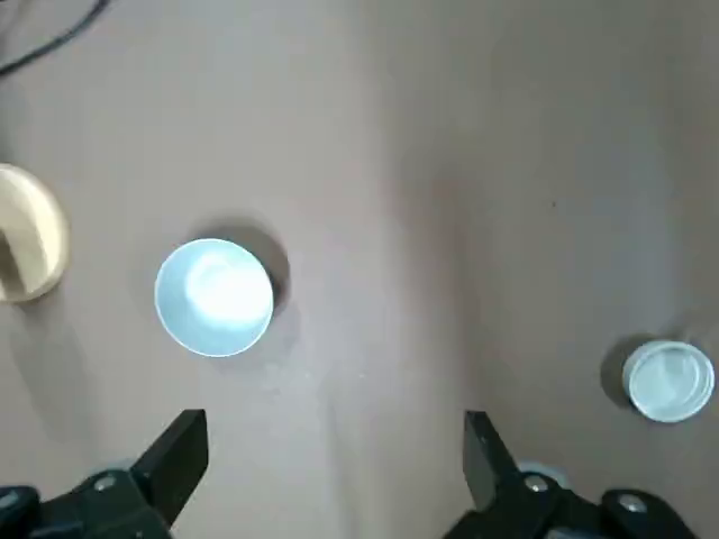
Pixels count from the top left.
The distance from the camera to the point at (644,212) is 17.3 inches.
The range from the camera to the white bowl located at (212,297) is 18.5 inches.
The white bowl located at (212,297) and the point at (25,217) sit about 8.6 inches from each other.
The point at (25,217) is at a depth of 18.2 inches.
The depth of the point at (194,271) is 18.2 inches.
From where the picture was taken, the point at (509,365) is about 18.5 inches away.
